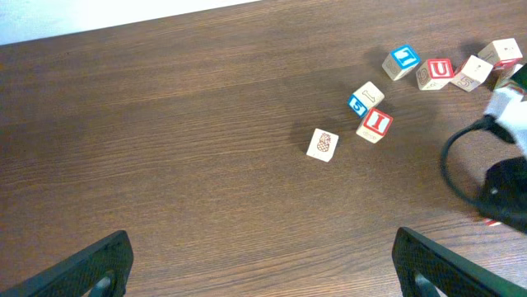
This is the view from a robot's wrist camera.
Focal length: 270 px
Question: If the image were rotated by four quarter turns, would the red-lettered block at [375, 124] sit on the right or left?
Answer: right

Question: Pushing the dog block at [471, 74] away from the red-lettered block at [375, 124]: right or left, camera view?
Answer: right

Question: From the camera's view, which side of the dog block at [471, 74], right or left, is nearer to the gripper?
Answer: left

